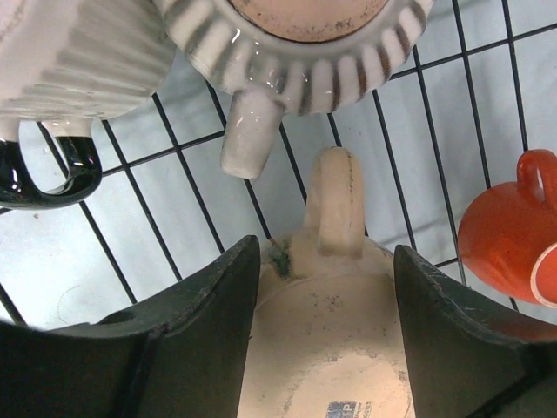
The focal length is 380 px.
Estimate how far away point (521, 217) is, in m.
0.191
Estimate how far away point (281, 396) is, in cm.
13.0
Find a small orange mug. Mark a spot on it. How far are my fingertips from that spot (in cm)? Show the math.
Where the fingertips would meet: pixel (328, 255), depth ≈ 14.9 cm
Small orange mug: pixel (529, 247), depth ≈ 17.9 cm
Forward = object depth - fingertip depth = 17.9 - 14.9 = 3.0 cm
Right of the fingertips ≈ 9.6 cm
Down from the fingertips ≈ 0.0 cm
Distance = √(forward² + right² + down²) = √(3.0² + 9.6² + 0.0²) = 10.1 cm
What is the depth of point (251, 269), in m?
0.125
